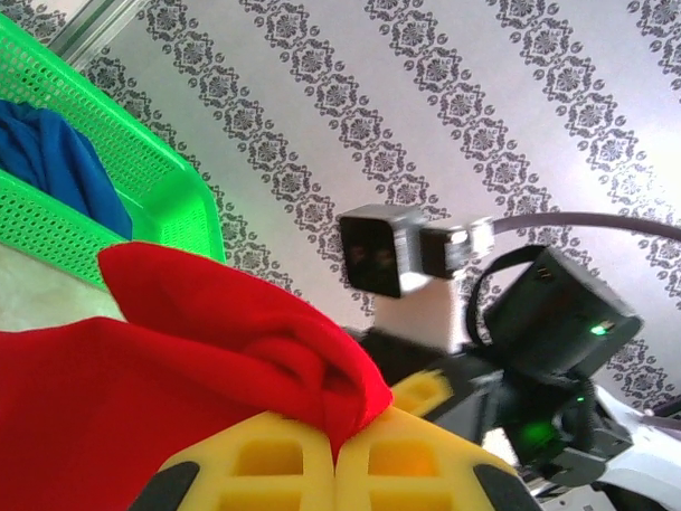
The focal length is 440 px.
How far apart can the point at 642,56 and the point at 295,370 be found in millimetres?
711

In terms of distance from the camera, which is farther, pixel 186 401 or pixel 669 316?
pixel 669 316

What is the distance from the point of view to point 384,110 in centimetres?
64.2

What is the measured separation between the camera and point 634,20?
57.9 centimetres

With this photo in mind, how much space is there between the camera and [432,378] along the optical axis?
174 millimetres

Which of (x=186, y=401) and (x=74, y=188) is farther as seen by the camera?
(x=74, y=188)

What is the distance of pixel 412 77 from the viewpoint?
2.055 feet

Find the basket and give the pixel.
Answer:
[59, 219]

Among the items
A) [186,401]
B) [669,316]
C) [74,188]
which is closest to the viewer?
[186,401]

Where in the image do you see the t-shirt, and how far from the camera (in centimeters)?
[205, 376], 9.2 centimeters

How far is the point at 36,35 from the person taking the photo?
0.594m

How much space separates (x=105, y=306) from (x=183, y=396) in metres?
0.447

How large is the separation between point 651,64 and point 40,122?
74.9 cm

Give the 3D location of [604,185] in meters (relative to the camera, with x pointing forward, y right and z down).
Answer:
(0.639, 0.381, -0.102)

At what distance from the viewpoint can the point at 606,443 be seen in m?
0.285

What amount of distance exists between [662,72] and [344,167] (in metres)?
0.445

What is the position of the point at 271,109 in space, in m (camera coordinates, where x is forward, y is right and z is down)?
(0.658, -0.104, -0.220)

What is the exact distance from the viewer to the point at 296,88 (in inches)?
25.46

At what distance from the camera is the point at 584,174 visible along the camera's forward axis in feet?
2.092
